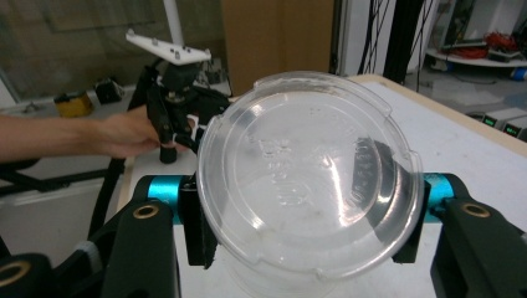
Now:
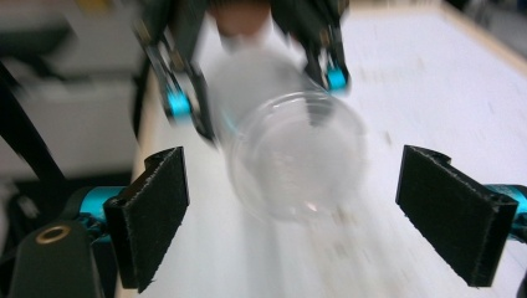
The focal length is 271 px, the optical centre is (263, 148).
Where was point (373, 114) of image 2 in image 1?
hidden
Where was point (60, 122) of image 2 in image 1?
[30, 227]
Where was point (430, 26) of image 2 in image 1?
[372, 90]
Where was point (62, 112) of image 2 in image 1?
[34, 216]
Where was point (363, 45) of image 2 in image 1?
hidden
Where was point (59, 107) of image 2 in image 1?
[30, 211]
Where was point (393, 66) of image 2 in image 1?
hidden
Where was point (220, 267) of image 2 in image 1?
out of view
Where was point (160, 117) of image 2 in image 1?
hidden
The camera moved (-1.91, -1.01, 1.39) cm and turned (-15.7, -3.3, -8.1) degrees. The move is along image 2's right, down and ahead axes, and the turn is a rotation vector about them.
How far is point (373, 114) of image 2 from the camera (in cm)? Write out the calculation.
Match in image 1: hidden, so can't triangulate
Estimated depth ≈ 33.2 cm
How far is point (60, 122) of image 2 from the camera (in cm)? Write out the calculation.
Match in image 1: (30, 227)
Lens distortion: small
Corrected for the turn = (30, 227) rotated by (15.7, 3.3, 8.1) degrees = (58, 119)
Disparity in y = 119 − 122 = -3 px, too small to triangulate
Estimated depth ≈ 140.5 cm
